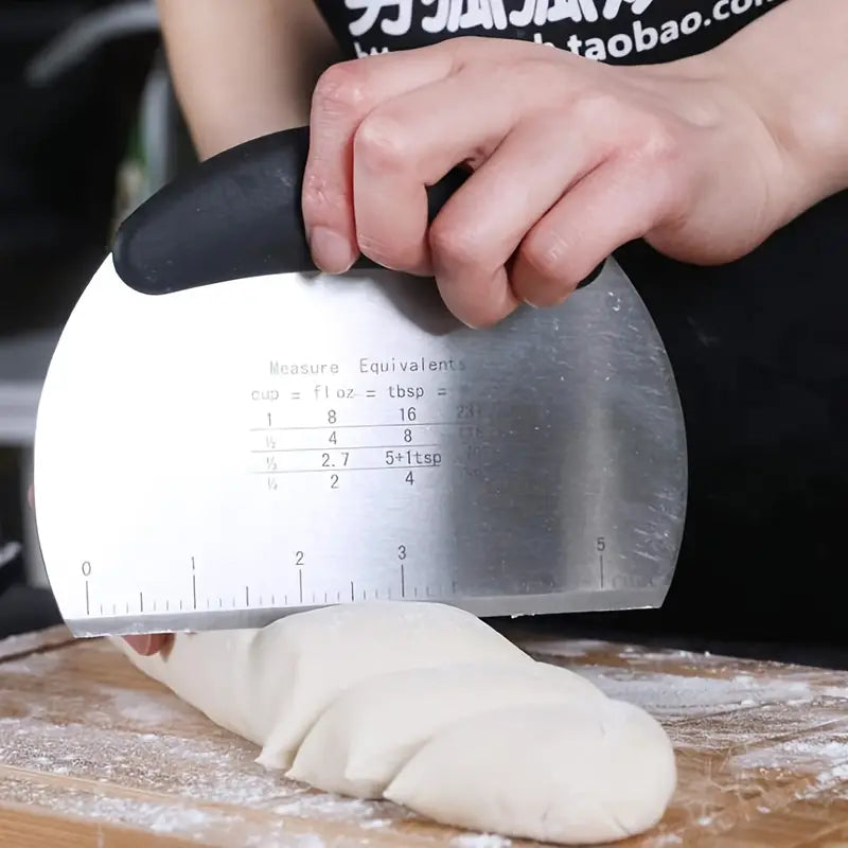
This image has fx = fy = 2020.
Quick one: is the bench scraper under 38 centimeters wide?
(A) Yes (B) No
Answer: A
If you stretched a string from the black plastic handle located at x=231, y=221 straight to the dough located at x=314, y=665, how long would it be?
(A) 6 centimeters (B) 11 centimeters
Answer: B
